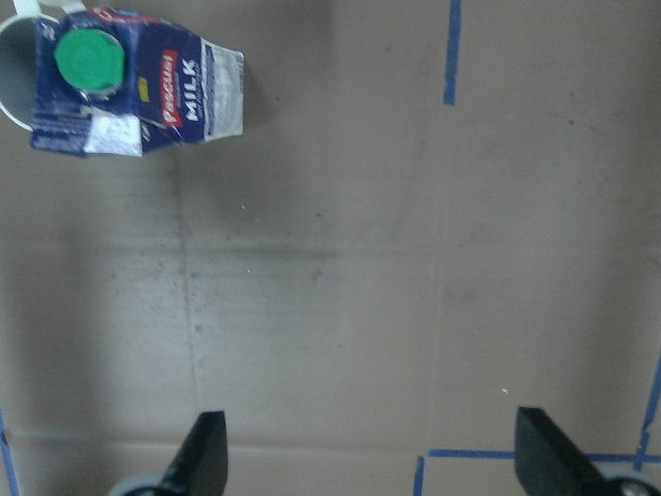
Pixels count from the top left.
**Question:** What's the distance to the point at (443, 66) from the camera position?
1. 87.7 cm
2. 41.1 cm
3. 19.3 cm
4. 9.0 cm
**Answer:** 2

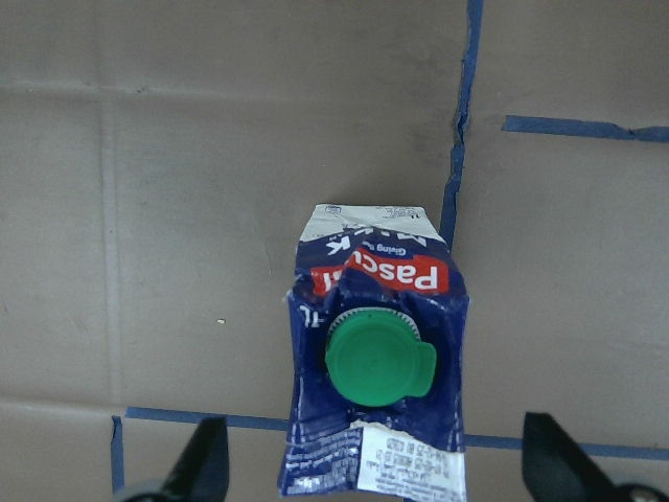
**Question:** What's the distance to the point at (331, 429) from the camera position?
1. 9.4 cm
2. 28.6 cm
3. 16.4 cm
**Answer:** 3

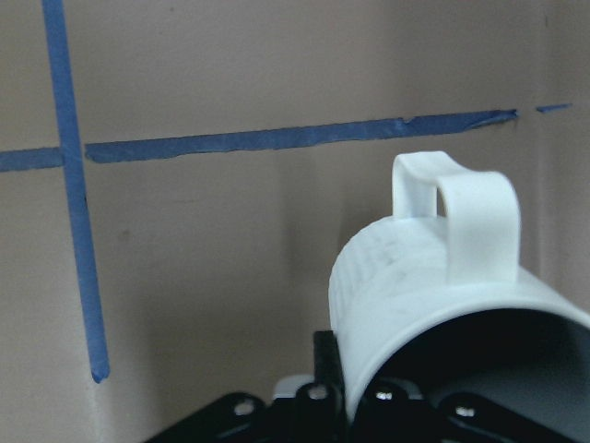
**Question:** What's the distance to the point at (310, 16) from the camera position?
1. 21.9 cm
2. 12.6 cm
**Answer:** 1

